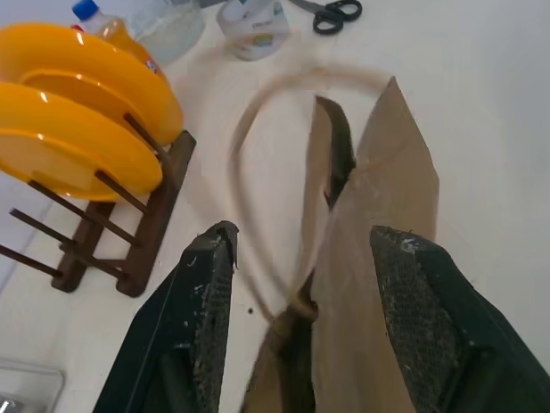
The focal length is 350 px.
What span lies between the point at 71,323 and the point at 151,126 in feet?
0.732

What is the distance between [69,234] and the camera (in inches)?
16.99

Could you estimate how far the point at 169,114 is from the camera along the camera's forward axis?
1.225 feet

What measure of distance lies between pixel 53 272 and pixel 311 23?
45.1 centimetres

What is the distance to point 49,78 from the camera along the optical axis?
1.040 ft

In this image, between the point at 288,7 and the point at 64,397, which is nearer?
the point at 64,397

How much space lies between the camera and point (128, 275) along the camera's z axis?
0.341 m

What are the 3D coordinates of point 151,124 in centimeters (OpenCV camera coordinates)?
(-13.2, -8.7, 37.4)

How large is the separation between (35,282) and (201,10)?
0.483 meters

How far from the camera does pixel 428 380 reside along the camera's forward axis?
0.225ft

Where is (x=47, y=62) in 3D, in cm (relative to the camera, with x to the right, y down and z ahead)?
(-20.1, -12.7, 30.7)

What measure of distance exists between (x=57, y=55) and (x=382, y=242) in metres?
0.334

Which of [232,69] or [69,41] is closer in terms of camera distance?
[69,41]

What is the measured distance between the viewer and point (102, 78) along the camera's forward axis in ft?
1.046

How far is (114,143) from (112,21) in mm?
241

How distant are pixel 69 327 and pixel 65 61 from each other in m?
0.261

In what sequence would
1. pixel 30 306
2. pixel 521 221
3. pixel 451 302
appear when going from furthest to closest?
pixel 30 306, pixel 521 221, pixel 451 302

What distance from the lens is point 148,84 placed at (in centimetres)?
33.4

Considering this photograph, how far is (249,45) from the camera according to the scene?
0.475 metres

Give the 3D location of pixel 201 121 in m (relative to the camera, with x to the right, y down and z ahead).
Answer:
(-0.096, -0.111, 0.462)

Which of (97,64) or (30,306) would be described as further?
(30,306)

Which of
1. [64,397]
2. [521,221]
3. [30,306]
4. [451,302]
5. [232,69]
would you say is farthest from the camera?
[232,69]

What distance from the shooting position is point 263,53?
48.3 centimetres
